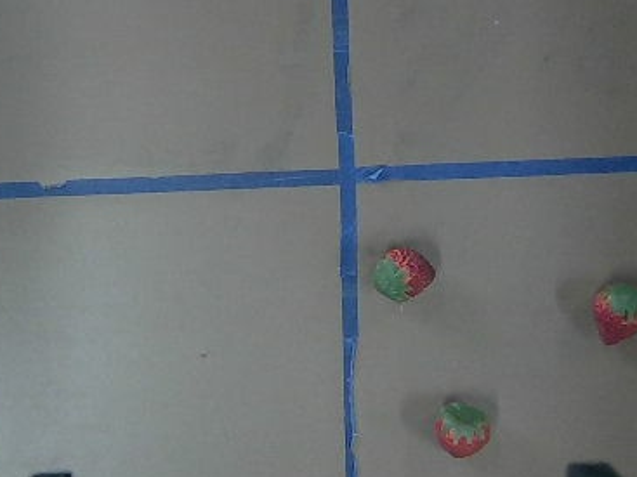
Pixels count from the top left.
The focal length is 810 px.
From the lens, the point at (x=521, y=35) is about 0.50m away.
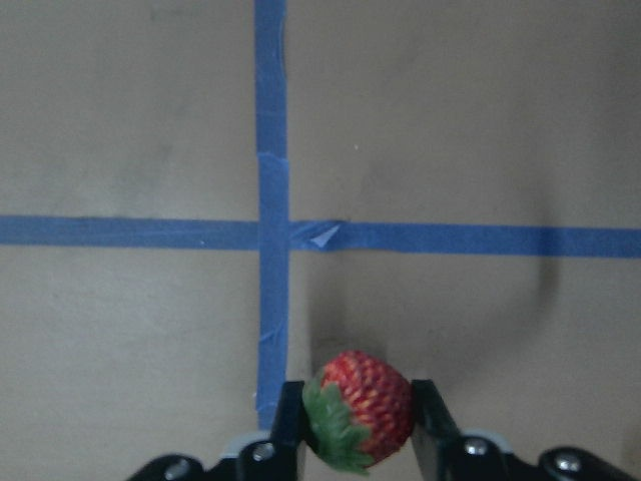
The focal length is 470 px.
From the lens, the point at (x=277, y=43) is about 0.15m away.
